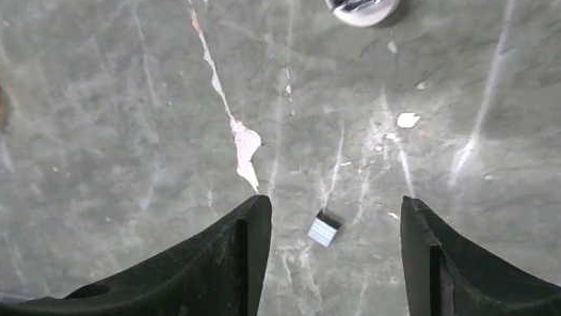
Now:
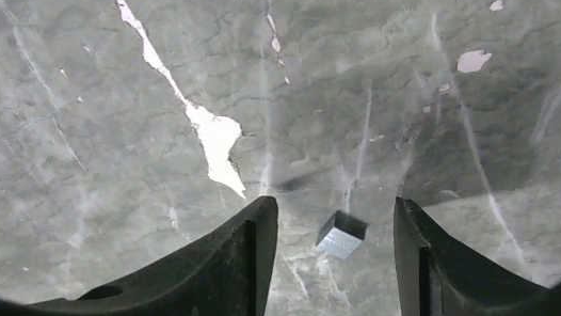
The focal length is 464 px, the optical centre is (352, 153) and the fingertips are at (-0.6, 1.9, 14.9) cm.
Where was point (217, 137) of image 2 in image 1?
[246, 143]
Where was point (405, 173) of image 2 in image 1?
[364, 193]
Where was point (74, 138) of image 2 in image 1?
[160, 128]
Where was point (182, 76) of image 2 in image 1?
[232, 99]
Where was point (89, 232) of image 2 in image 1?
[154, 198]
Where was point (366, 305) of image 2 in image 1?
[333, 302]
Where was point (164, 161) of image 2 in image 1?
[211, 155]
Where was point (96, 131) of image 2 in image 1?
[174, 126]
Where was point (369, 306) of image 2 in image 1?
[335, 304]
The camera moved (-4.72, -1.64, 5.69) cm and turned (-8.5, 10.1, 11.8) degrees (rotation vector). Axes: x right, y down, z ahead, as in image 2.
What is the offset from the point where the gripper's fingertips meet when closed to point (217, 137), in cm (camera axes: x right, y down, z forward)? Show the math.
Match in image 1: (246, 143)
Lens distortion: small
Without the rotation = (246, 143) rotated by (8.5, -10.1, -11.8) degrees = (147, 104)
Parallax in x = 147 - 217 = -70 px
Pixels from centre = 147 - 352 = -205 px
Depth = (focal length * move right - pixels from centre * move ahead) / parallax = (464 * (-4.72) - (-205) * 5.69) / (-70) = (-2190.08 - (-1166.45)) / (-70) = -1023.63 / (-70) = 14.6 cm
Right of the camera = (x - centre x) * depth / focal length = (217 - 352) * 14.6 / 464 = -4.2 cm
Down from the camera = (y - centre y) * depth / focal length = (137 - 153) * 14.6 / 464 = -0.5 cm
Offset = (right, down, depth) - fingertips = (-4.2, -0.5, 14.6) - (-0.6, 1.9, 14.9) = (-3.6, -2.4, -0.3) cm
Would closing now pinch that exact spot? no
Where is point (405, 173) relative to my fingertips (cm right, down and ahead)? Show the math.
Match in image 1: (364, 193)
Lens distortion: small
Without the rotation = (364, 193) rotated by (8.5, -10.1, -11.8) degrees = (283, 130)
Parallax in x = 283 - 405 = -122 px
Pixels from centre = 283 - 352 = -69 px
Depth = (focal length * move right - pixels from centre * move ahead) / parallax = (464 * (-4.72) - (-69) * 5.69) / (-122) = (-2190.08 - (-392.61)) / (-122) = -1797.47 / (-122) = 14.7 cm
Right of the camera = (x - centre x) * depth / focal length = (405 - 352) * 14.7 / 464 = 1.7 cm
Down from the camera = (y - centre y) * depth / focal length = (173 - 153) * 14.7 / 464 = 0.6 cm
Offset = (right, down, depth) - fingertips = (1.7, 0.6, 14.7) - (-0.6, 1.9, 14.9) = (2.3, -1.3, -0.2) cm
Would closing now pinch that exact spot? maybe
